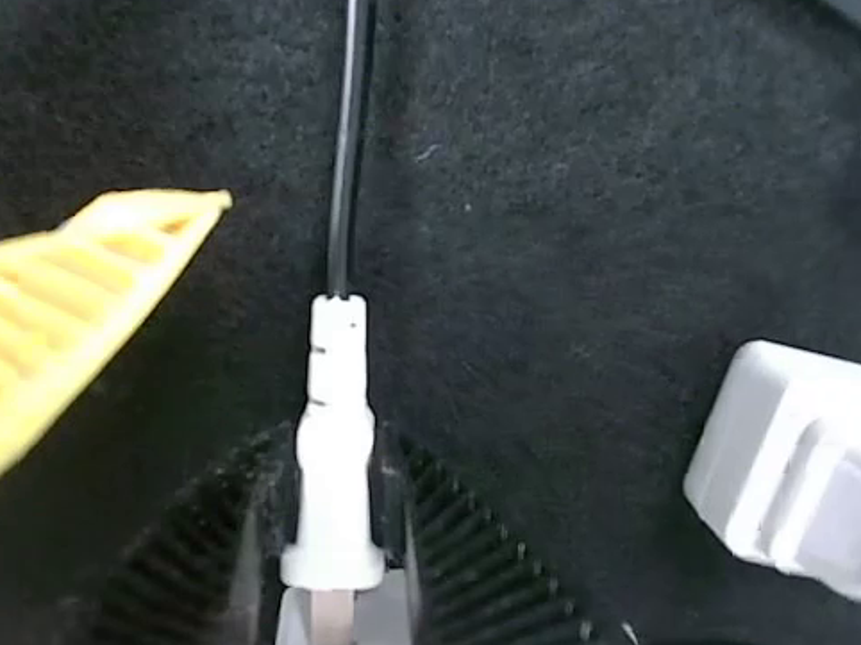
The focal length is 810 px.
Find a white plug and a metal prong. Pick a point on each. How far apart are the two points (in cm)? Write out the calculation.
White plug: at (331, 556), depth ≈ 12.1 cm
Metal prong: at (331, 608), depth ≈ 12.4 cm
Gap in the image plane ≈ 0.8 cm
Depth gap = 12.4 − 12.1 = 0.3 cm
Total distance = √(gap in the image plane² + depth gap²) = √(0.8² + 0.3²) = 0.9 cm
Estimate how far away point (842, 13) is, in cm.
11.6
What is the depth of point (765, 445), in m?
0.117
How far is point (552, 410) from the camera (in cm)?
13.4
